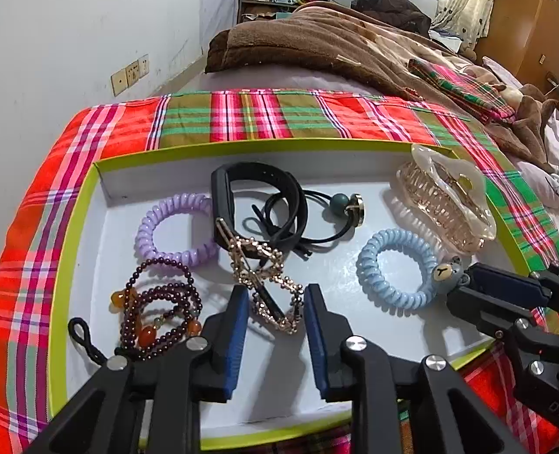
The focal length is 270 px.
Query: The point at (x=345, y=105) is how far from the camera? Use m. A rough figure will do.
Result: approximately 0.27 m
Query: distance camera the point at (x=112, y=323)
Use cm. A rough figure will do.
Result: approximately 11 cm
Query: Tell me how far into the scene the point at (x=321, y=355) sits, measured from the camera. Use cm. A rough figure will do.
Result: approximately 8 cm
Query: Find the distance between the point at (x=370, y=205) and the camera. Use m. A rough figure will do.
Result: approximately 0.18 m
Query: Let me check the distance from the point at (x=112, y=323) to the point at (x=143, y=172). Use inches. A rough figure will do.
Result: approximately 4 in
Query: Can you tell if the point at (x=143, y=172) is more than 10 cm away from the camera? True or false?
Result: true
